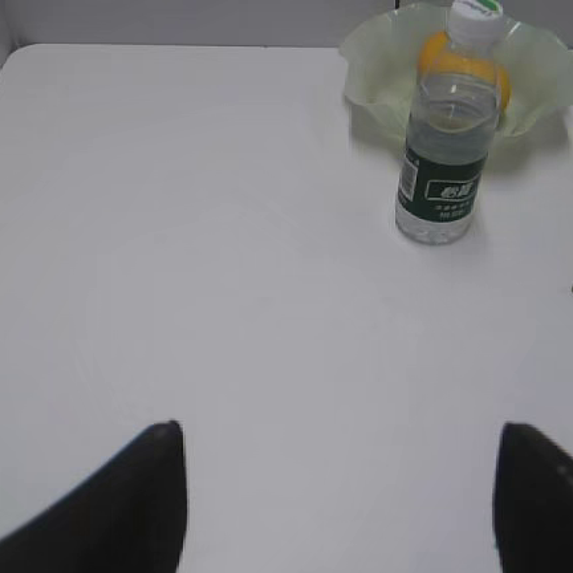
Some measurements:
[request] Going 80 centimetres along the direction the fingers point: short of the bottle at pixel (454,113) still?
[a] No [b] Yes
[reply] [a] No
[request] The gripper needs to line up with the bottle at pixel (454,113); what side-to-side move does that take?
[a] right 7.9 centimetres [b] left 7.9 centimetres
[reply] [a] right 7.9 centimetres
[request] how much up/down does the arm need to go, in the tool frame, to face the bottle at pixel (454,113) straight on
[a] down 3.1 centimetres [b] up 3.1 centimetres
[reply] [b] up 3.1 centimetres
